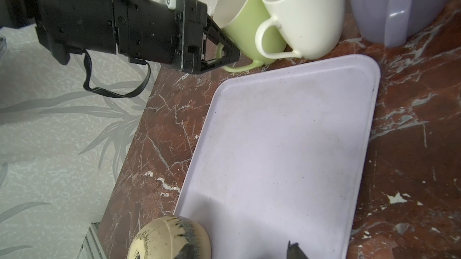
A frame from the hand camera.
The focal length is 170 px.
**Question:** Gust hitting the cream pot located at (x=158, y=251) on its centre-facing side: would it move right or left in the photo?
**Answer:** left

**Question:** From the wrist camera's view, which side of the white mug located at (x=304, y=26) faces toward the gripper: left or right?
**Answer:** left

